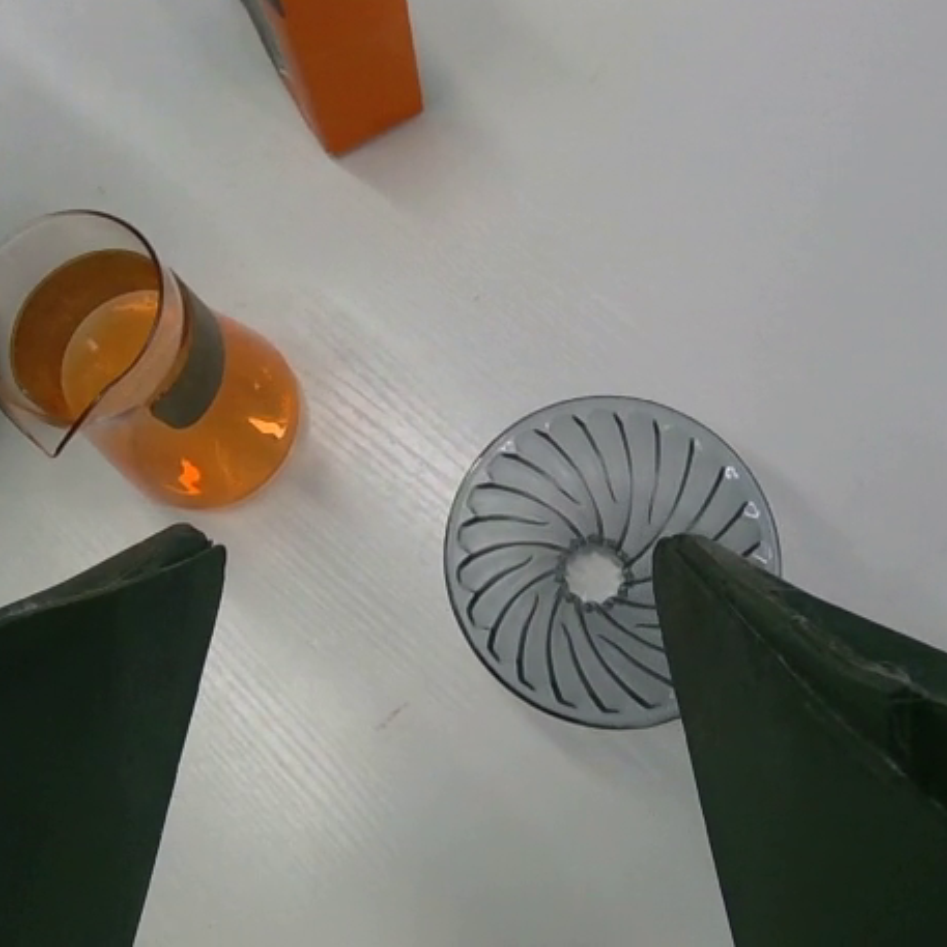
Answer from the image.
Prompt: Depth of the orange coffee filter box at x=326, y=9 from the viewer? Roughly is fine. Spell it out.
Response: thirty-three centimetres

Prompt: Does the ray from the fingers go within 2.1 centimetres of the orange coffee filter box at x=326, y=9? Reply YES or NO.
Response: NO

